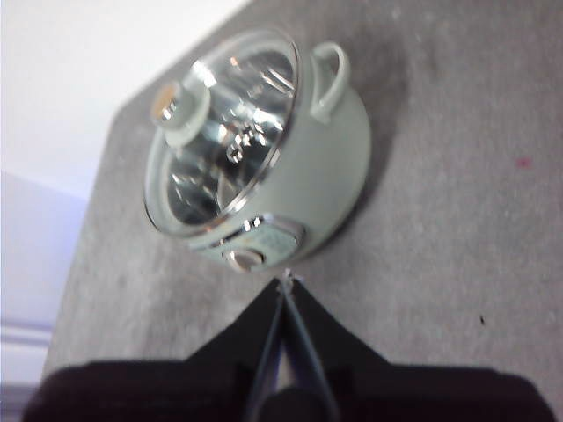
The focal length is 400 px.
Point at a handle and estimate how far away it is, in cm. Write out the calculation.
Location: (323, 105)
Endpoints: (329, 121), (331, 42)
Span in the image = sqrt((331 - 329)**2 + (121 - 42)**2) = 79 px
Actual span ~ 6.9 cm
Depth = focal length * actual span / span in the image = 400 * 6.9 / 79 = 34.9 cm
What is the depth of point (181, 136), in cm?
38.1
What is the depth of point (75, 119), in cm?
106.4
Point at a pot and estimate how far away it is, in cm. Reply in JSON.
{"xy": [252, 206], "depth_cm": 34.2}
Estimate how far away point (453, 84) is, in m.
0.396
